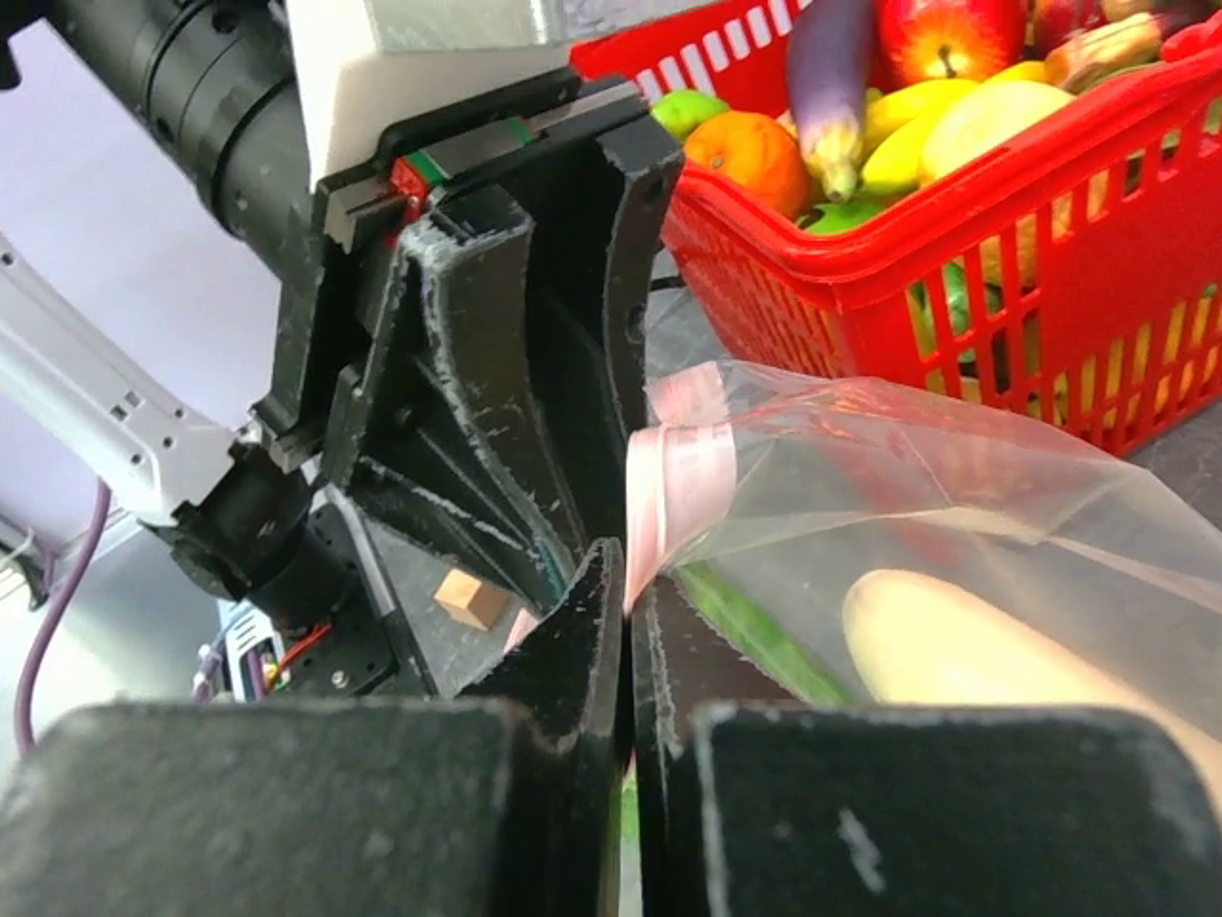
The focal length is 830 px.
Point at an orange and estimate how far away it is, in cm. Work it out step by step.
Pixel: (739, 144)
Endpoints: (704, 123), (810, 187)
Apparent size = √((810 - 704)² + (187 - 123)²) = 124 px
True size ≈ 6.5 cm
Distance = focal length × true size / apparent size = 830 × 6.5 / 124 = 43.5 cm
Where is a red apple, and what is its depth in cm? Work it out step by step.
Pixel: (948, 39)
Endpoints: (881, 42), (1024, 42)
Apparent size = 1024 - 881 = 143 px
True size ≈ 7.4 cm
Distance = focal length × true size / apparent size = 830 × 7.4 / 143 = 43.0 cm
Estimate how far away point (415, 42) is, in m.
0.12
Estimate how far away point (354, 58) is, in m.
0.12
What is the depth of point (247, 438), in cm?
50.9
